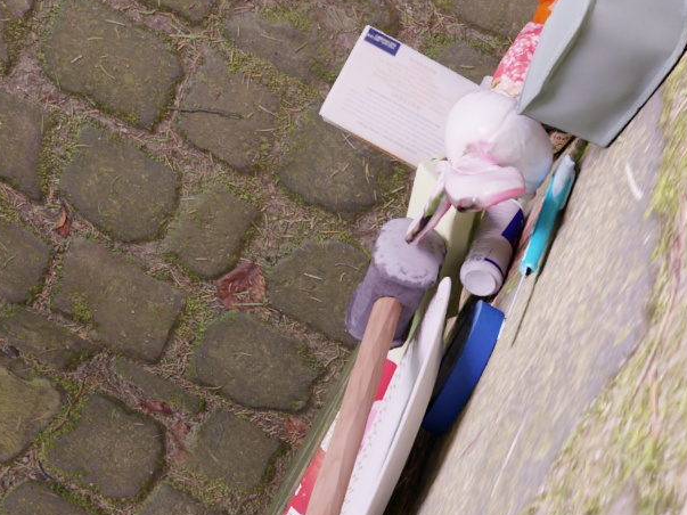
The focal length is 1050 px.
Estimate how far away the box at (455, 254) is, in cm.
86.0
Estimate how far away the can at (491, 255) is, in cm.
80.5
